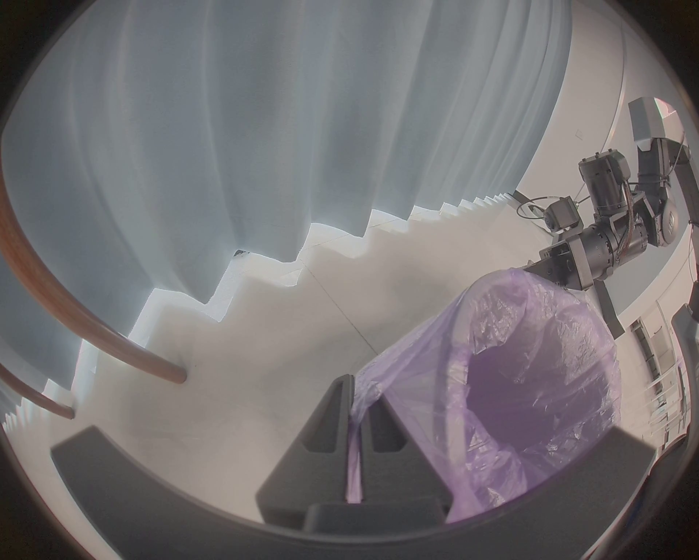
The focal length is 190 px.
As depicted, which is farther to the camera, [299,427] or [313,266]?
[313,266]

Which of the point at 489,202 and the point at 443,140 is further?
the point at 489,202

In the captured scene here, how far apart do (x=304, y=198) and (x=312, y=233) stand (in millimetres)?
178

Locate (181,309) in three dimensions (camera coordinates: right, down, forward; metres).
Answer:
(-0.348, 0.061, 0.312)

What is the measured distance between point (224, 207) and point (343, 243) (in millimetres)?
306

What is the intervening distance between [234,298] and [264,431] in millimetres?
254

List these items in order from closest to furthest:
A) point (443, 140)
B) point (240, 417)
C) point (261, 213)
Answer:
point (240, 417), point (261, 213), point (443, 140)

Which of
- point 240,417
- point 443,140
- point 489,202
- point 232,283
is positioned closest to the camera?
point 240,417

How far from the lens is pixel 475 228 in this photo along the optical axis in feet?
2.406

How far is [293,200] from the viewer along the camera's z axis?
11.24 inches

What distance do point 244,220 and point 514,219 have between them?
5.058ft

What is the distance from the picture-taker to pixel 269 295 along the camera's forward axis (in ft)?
1.219

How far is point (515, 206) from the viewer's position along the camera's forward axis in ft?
4.177

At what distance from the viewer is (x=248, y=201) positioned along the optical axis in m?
0.285

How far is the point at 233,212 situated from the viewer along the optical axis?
1.014 ft

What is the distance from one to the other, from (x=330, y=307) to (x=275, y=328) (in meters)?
0.113

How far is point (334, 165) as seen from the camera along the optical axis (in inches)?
14.23

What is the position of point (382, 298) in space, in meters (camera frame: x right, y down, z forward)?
(0.075, 0.041, 0.407)

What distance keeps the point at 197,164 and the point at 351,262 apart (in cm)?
37.3

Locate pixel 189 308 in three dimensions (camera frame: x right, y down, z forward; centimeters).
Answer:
(-33.0, 5.9, 31.7)

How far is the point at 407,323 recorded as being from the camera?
0.373 meters

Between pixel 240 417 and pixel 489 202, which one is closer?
pixel 240 417

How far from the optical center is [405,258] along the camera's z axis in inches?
20.01
